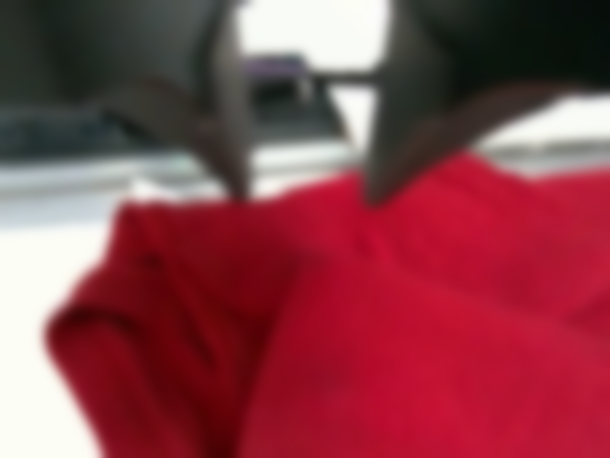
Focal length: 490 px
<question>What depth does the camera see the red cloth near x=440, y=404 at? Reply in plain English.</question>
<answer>That's 17.0cm.</answer>
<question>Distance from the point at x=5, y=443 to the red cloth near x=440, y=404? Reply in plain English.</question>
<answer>Estimated: 14.7cm.</answer>
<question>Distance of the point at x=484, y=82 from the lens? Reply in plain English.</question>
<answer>It's 6.3cm away.</answer>
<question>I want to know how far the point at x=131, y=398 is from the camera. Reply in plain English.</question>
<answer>16.8cm or so.</answer>
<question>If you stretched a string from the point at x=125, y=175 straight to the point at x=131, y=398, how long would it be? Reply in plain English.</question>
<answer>Just about 13.3cm.</answer>
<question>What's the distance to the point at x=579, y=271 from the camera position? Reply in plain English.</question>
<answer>Approximately 22.7cm.</answer>
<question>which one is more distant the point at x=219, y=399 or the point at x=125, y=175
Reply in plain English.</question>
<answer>It would be the point at x=125, y=175.</answer>
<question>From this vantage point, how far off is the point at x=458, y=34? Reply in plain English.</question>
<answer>Roughly 7.3cm from the viewpoint.</answer>
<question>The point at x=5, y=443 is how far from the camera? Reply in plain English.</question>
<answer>Roughly 15.4cm.</answer>
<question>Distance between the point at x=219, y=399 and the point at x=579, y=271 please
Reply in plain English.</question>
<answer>It's about 17.1cm.</answer>
